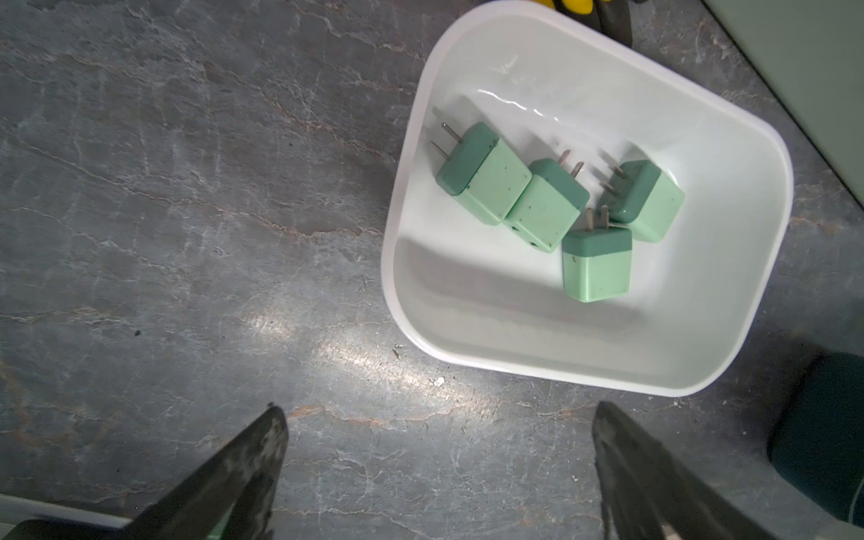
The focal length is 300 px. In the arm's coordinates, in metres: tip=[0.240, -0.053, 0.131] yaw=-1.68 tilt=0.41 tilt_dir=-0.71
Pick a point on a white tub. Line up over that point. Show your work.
White tub: pixel (520, 70)
Going straight down, the gripper lands at: (393, 317)
Offset right in the picture: about 0.073 m
Offset up in the picture: about 0.143 m
Picture right, in the arm's axes = (cos(yaw), sin(yaw)) = (cos(-1.68), sin(-1.68)) = (-0.109, -0.994)
Picture up, in the arm's axes = (-sin(yaw), cos(yaw)) = (0.994, -0.109)
Move = offset right * picture right + offset up * picture up = 0.073 * (-0.109, -0.994) + 0.143 * (0.994, -0.109) = (0.134, -0.088) m
Goal = tip + move = (0.240, -0.053) + (0.134, -0.088) = (0.374, -0.141) m
Distance to move = sqrt(0.134^2 + (-0.088)^2) = 0.160 m
Already lined up (within 0.02 m)? 0.160 >= 0.02, so no
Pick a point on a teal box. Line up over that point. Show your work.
Teal box: pixel (484, 175)
Going straight down, the gripper lands at: (393, 317)
Offset right in the picture: about 0.053 m
Offset up in the picture: about 0.087 m
Picture right, in the arm's axes = (cos(yaw), sin(yaw)) = (cos(-1.68), sin(-1.68)) = (-0.109, -0.994)
Picture up, in the arm's axes = (-sin(yaw), cos(yaw)) = (0.994, -0.109)
Move = offset right * picture right + offset up * picture up = 0.053 * (-0.109, -0.994) + 0.087 * (0.994, -0.109) = (0.081, -0.062) m
Goal = tip + move = (0.240, -0.053) + (0.081, -0.062) = (0.321, -0.115) m
Distance to move = sqrt(0.081^2 + (-0.062)^2) = 0.102 m
Already lined up (within 0.02 m)? 0.102 >= 0.02, so no
